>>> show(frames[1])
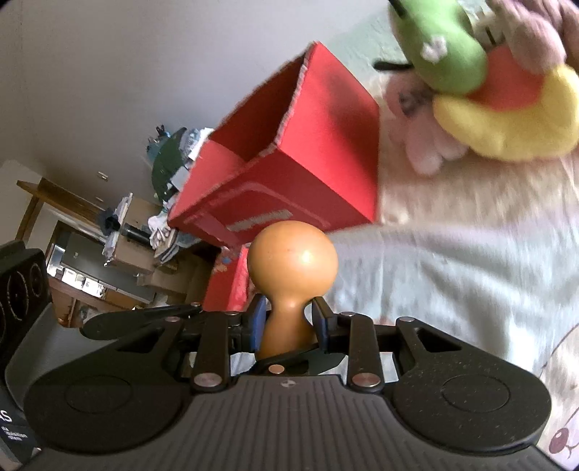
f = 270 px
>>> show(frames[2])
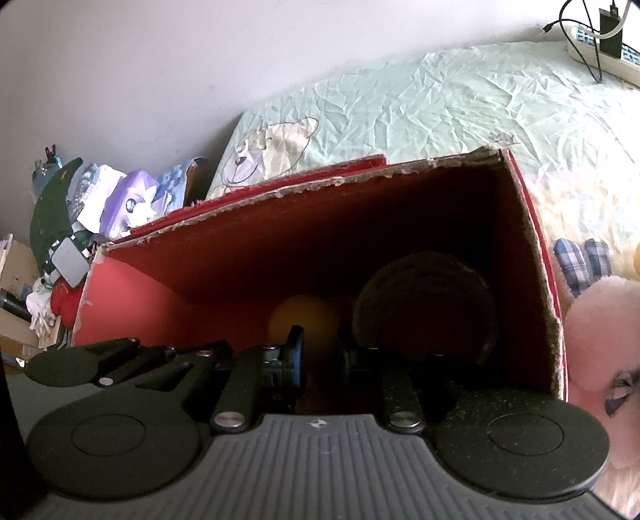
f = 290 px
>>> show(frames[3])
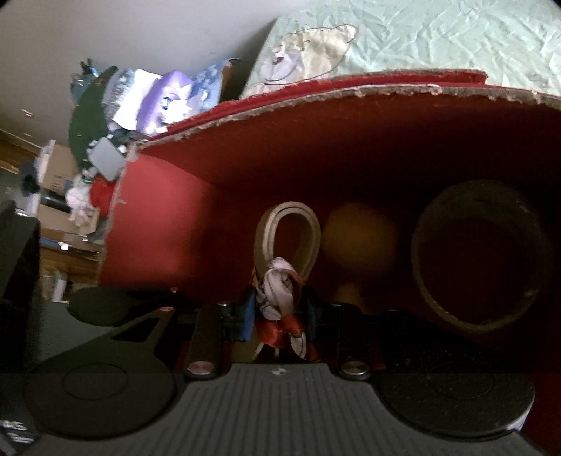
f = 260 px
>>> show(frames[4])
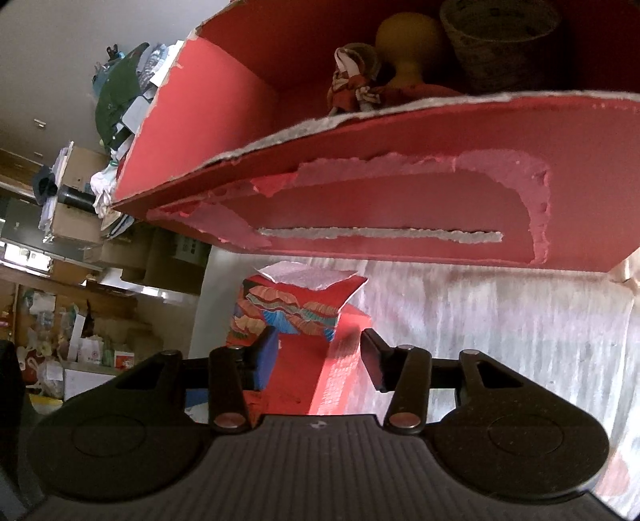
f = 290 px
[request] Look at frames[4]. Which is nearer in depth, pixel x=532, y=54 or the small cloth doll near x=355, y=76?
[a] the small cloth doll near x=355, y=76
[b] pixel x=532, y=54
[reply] b
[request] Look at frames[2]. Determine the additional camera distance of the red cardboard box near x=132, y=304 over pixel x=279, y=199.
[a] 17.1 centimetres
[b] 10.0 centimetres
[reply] b
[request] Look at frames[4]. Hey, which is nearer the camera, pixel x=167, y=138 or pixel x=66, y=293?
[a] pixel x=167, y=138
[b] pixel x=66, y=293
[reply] a
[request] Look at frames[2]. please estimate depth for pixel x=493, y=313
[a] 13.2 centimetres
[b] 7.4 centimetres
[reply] a
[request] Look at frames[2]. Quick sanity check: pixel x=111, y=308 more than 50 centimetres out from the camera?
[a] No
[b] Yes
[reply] a
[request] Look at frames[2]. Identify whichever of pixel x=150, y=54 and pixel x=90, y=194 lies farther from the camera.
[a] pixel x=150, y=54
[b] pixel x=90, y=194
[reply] b
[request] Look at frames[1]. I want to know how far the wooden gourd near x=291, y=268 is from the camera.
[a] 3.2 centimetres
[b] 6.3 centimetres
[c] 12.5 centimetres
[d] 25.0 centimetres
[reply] c
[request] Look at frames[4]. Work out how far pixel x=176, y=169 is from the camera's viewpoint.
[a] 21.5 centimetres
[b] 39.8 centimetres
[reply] a
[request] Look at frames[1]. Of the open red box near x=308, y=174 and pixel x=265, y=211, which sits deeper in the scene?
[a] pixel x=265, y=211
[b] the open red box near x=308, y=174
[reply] a
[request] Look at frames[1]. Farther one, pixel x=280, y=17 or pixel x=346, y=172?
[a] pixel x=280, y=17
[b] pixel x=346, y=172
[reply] a
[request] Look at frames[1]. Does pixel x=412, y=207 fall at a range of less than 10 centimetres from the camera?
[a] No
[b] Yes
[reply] a
